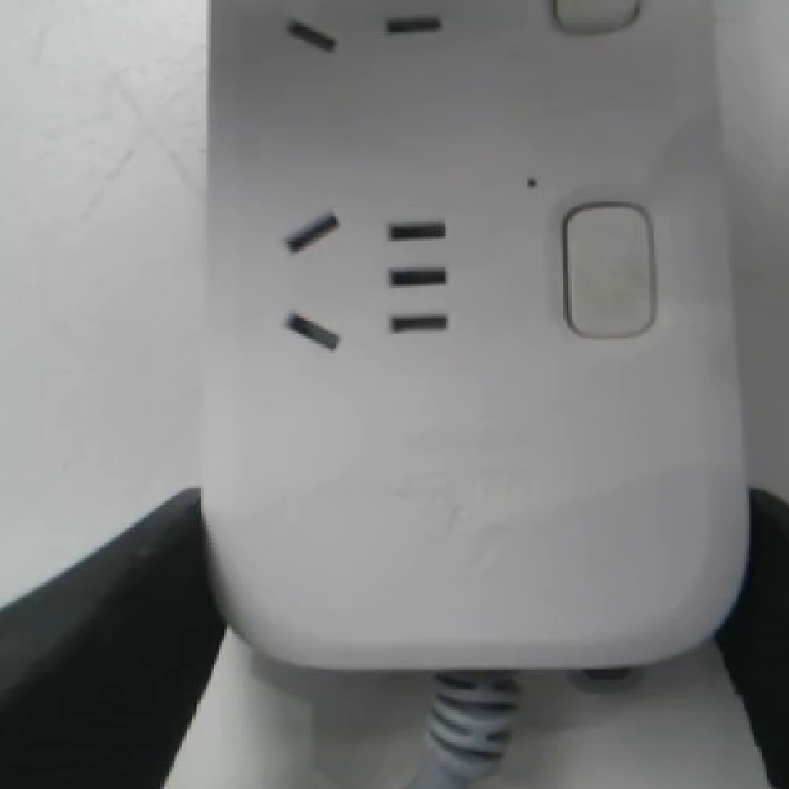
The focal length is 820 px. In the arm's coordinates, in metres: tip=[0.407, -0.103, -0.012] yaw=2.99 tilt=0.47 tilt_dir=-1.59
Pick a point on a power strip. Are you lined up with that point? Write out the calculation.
Power strip: at (473, 418)
Going straight down, the gripper lands at: (481, 583)
Gap right in the picture: about -0.001 m
Gap up in the picture: about 0.023 m
Picture right, in the arm's axes = (cos(yaw), sin(yaw)) = (cos(2.99), sin(2.99)) = (-0.989, 0.151)
Picture up, in the arm's axes = (-sin(yaw), cos(yaw)) = (-0.151, -0.989)
Move = gap right * picture right + gap up * picture up = -0.001 * (-0.989, 0.151) + 0.023 * (-0.151, -0.989) = (-0.002, -0.023) m
New position = tip + move = (0.407, -0.103) + (-0.002, -0.023) = (0.405, -0.126) m
Distance to move = sqrt((-0.002)^2 + (-0.023)^2) = 0.023 m
Lined up (within 0.02 m)? 0.023 >= 0.02, so no
